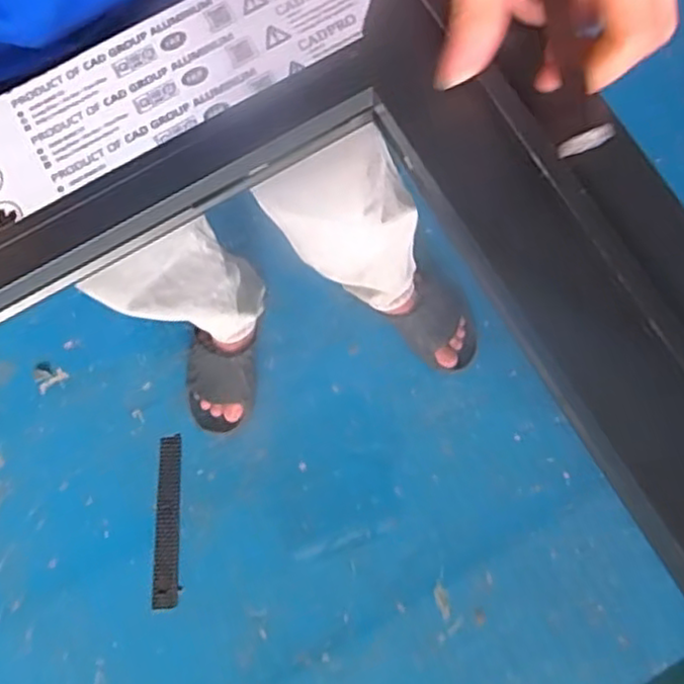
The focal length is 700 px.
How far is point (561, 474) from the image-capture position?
1134 mm

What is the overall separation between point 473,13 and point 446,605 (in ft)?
3.305

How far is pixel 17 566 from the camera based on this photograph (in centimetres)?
115.2

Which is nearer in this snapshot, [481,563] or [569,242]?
[569,242]

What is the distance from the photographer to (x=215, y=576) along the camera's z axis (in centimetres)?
113.7

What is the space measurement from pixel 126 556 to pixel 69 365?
1.098ft

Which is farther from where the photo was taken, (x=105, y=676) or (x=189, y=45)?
(x=105, y=676)

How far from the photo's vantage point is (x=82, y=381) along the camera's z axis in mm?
1195

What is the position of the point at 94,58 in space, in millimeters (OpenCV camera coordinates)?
(-116, -133, 327)

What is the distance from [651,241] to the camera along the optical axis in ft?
0.963

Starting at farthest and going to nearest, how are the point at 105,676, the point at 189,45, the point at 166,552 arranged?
the point at 105,676, the point at 189,45, the point at 166,552

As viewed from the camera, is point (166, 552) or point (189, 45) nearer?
point (166, 552)

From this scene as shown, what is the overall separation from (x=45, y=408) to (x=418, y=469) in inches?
25.18

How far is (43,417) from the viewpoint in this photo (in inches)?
46.68

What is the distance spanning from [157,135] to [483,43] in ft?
0.486

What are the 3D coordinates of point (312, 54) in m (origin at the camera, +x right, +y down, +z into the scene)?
(-0.014, -0.133, 0.325)

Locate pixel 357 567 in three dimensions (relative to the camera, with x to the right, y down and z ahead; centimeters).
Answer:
(2.6, 36.7, 114.0)

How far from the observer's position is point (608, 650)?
1084mm

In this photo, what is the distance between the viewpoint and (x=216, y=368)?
1.134m

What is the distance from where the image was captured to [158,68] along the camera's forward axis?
1.064ft

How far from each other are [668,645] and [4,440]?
111.5 cm

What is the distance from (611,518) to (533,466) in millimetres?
140

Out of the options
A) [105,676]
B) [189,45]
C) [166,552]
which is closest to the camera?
[166,552]
